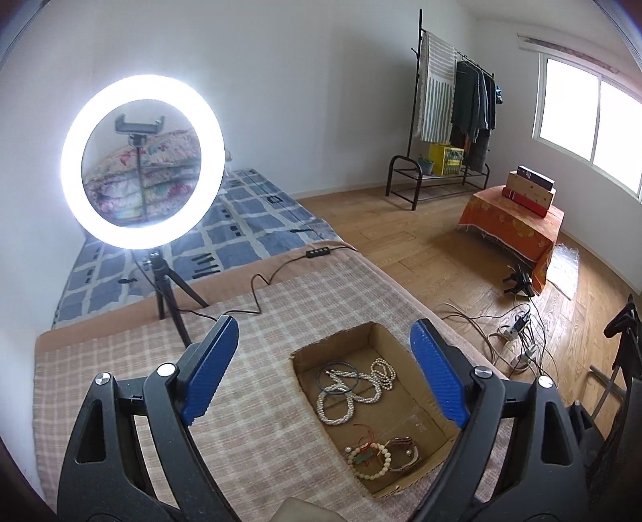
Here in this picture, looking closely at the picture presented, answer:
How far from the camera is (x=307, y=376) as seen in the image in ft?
1.231

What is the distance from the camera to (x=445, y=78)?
4.879 ft

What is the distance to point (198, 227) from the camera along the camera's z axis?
32.94 inches

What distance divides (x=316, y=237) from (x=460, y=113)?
6.336ft

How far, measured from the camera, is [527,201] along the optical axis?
130.8cm

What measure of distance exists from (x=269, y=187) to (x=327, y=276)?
2.522 ft

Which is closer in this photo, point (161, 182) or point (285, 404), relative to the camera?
point (161, 182)

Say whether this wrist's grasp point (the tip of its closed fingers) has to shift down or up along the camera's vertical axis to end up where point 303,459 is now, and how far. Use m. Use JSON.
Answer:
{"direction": "down", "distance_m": 0.258}

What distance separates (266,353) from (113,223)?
344 mm

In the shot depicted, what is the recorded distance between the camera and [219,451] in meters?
0.250

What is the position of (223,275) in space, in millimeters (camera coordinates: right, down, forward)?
(-249, 57, 589)

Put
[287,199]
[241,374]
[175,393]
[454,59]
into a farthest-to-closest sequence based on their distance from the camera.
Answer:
1. [454,59]
2. [287,199]
3. [241,374]
4. [175,393]

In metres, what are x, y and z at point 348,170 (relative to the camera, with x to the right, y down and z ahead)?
(0.217, -0.693, 1.996)

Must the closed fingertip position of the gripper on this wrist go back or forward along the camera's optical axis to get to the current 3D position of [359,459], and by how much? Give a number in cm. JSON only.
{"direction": "forward", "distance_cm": 12.1}

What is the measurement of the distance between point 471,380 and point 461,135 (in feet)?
8.562

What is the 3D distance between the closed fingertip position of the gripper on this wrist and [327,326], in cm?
36.8

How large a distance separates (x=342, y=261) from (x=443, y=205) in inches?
68.60

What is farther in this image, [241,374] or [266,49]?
[266,49]

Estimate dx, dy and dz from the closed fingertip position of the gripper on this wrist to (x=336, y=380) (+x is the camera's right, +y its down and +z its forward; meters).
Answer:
(0.024, 0.172, 0.231)

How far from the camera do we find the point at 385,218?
1.684 meters

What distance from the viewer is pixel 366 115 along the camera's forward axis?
1.792 meters

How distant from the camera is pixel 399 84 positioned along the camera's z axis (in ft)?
5.788

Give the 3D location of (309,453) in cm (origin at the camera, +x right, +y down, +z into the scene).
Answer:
(-1.8, 28.7, 26.7)

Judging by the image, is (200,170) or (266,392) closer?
(200,170)

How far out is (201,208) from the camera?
336mm

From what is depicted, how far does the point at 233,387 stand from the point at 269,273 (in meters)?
0.309

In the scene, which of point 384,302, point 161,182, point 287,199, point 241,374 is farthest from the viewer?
point 287,199
